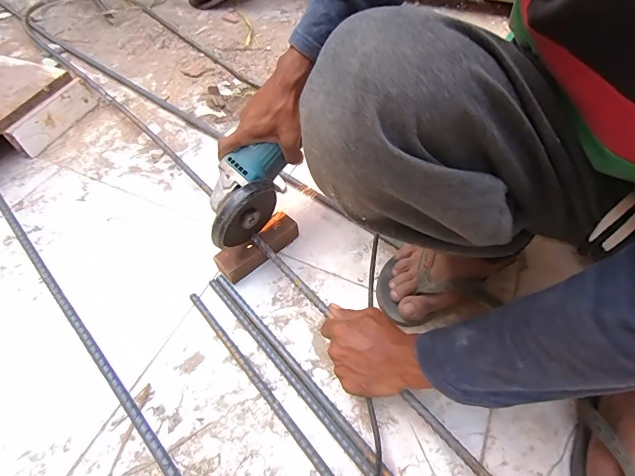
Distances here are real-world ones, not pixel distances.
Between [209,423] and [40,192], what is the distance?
53.0 cm

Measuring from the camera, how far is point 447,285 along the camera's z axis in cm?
48.5

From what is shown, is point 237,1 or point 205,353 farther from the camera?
point 237,1

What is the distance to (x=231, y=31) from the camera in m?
1.012

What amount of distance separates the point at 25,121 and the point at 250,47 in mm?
521

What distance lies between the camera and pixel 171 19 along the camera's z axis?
1.065 meters

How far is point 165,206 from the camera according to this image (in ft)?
2.132

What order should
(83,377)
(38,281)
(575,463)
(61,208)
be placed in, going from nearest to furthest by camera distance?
1. (575,463)
2. (83,377)
3. (38,281)
4. (61,208)

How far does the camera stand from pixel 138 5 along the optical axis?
1122mm

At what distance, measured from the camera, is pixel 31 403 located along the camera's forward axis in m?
0.454

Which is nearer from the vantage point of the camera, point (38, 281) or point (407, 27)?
point (407, 27)

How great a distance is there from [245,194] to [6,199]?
1.662 feet

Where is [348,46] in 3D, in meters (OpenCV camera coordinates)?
(0.017, -0.105, 0.209)

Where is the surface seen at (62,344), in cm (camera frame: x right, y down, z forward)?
(-33.5, 14.0, 49.8)

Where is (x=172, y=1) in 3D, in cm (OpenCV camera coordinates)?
(-43.1, -70.5, 112.6)

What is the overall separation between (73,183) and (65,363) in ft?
1.155

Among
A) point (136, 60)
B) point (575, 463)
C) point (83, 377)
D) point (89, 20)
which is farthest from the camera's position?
point (89, 20)

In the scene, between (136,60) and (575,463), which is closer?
(575,463)

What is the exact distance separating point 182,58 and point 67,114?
0.994 feet

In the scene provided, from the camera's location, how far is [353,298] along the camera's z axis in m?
0.530

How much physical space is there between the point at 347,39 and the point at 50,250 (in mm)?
602

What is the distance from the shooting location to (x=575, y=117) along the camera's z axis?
0.262 m

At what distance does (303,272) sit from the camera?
0.559m
